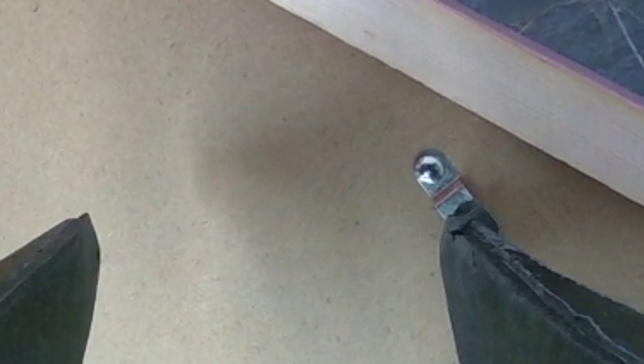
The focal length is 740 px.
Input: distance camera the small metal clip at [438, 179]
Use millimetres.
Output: 160 mm.
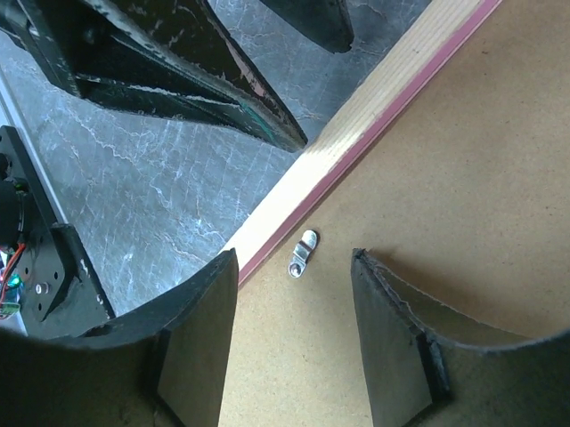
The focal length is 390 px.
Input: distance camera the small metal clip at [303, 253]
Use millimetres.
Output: 168 mm.
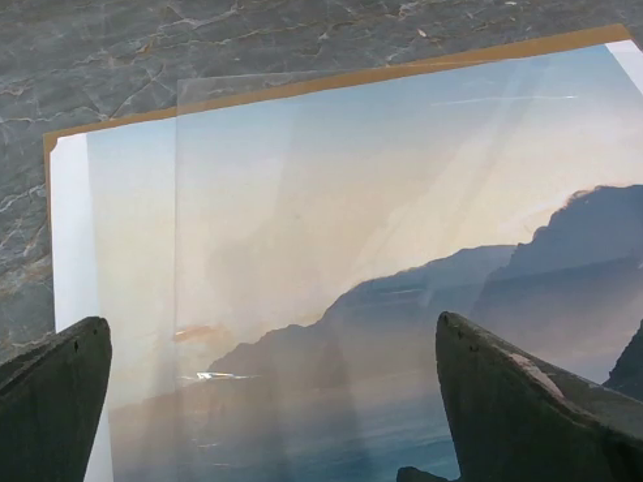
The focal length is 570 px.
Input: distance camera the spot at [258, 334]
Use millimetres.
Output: 211 mm.
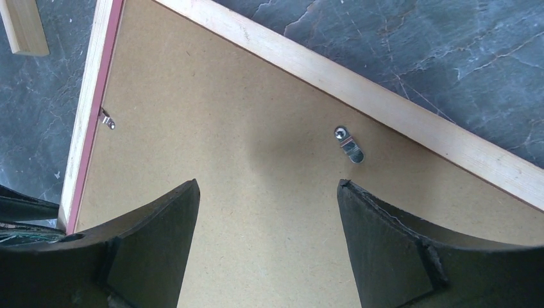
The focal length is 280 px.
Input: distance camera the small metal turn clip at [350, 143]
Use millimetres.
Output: 162 mm.
